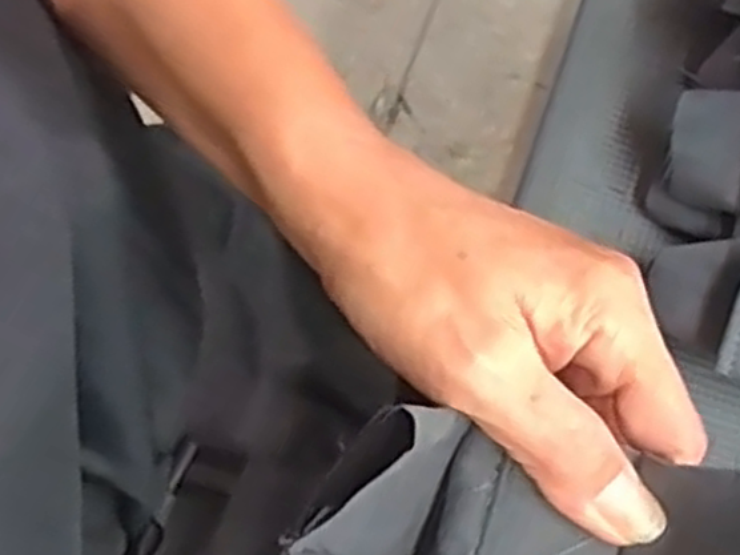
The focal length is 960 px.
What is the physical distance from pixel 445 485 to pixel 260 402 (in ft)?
0.484

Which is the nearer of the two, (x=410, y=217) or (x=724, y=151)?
(x=410, y=217)

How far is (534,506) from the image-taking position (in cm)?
21.5

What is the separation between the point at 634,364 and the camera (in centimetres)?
21.4

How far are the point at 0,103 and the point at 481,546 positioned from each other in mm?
132

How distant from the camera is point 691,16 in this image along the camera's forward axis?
376mm

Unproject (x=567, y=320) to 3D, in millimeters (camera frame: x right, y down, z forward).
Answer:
(45, 10, 213)

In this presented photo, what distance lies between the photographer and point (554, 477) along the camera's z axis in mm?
203

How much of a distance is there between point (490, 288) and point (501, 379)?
22mm

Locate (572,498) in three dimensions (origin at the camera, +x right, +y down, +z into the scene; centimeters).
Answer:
(4.4, 4.8, 20.3)

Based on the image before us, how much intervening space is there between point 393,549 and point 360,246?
7.0 centimetres

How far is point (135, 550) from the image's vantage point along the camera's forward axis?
1.050ft

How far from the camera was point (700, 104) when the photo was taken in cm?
32.9

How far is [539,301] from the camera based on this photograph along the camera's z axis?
21.1 centimetres

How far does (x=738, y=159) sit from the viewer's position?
0.324 metres

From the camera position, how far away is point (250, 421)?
0.358m

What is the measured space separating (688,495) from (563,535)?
0.031 metres

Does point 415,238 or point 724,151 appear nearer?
point 415,238

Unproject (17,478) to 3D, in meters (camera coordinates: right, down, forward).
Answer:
(-0.072, 0.044, 0.226)

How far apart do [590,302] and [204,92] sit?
4.37 inches
